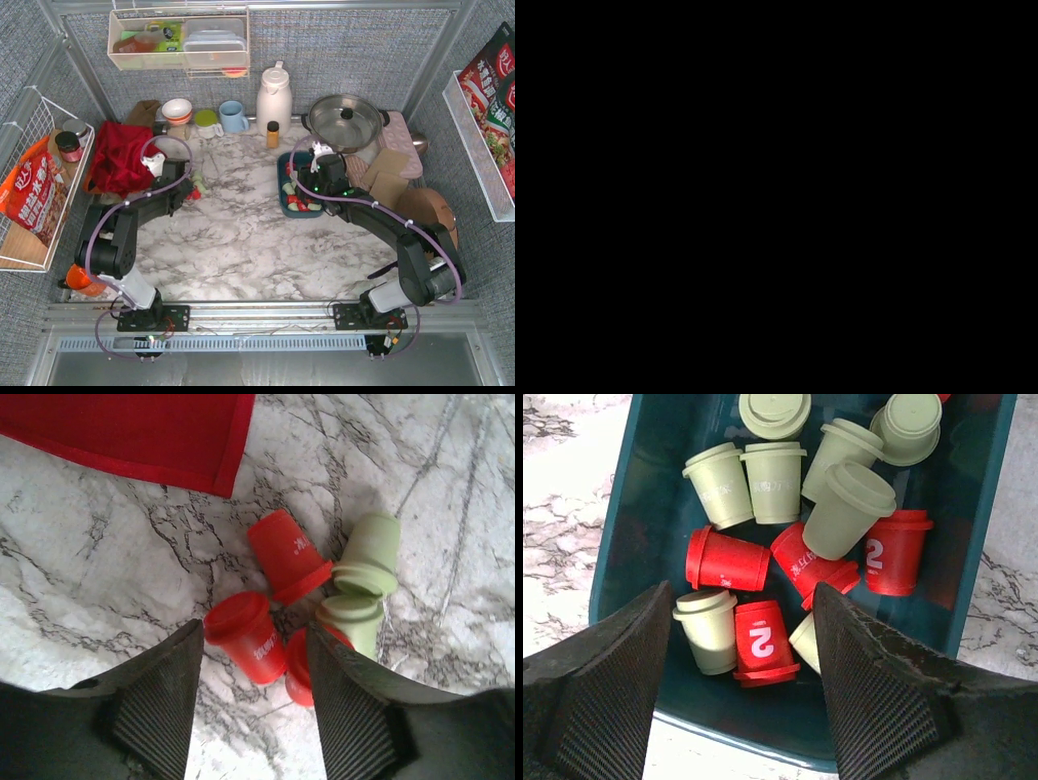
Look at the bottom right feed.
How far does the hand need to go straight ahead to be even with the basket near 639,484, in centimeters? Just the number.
7.4

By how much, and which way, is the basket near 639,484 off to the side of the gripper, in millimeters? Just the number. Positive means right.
-49

